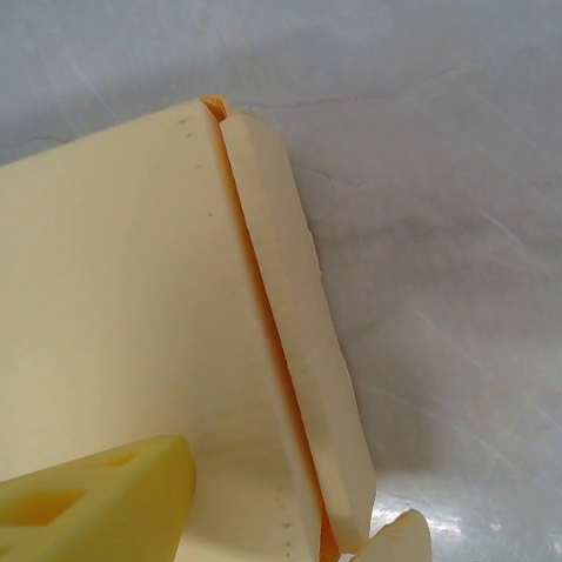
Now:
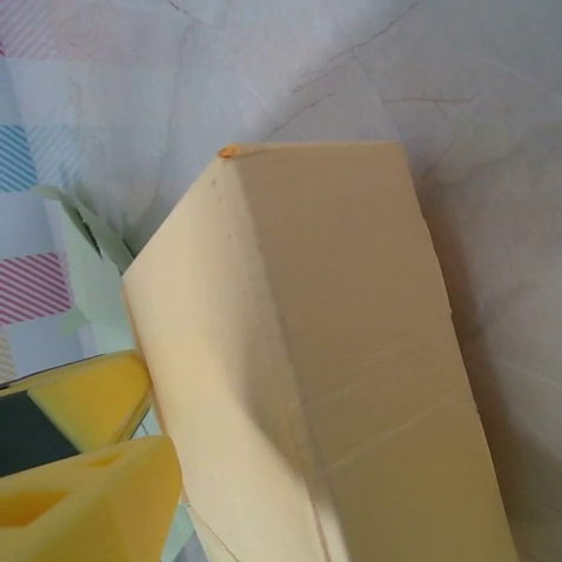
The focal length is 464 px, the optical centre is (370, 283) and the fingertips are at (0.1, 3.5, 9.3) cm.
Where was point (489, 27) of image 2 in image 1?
[383, 144]
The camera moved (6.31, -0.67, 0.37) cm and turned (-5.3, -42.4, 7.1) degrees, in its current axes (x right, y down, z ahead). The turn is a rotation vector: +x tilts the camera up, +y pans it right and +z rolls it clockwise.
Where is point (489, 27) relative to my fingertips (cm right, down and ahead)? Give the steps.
Same point in image 1: (383, 144)
Lens distortion: small
Corrected for the turn = (383, 144) rotated by (5.3, 42.4, -7.1) degrees = (794, 2)
Shift in x = 794 - 489 = 305 px
Pixels from centre = 794 - 370 = 424 px
Depth = (focal length * move right - pixels from centre * move ahead) / shift = (464 * 6.31 - 424 * 0.37) / 305 = (2927.84 - 156.88) / 305 = 2770.96 / 305 = 9.1 cm
Right of the camera = (x - centre x) * depth / focal length = (489 - 370) * 9.1 / 464 = 2.3 cm
Down from the camera = (y - centre y) * depth / focal length = (27 - 283) * 9.1 / 464 = -5.0 cm
From the fingertips = (right, down, depth) - fingertips = (2.3, -5.0, 9.1) - (0.1, 3.5, 9.3) = (2.2, -8.5, -0.2) cm
Between the fingers? no
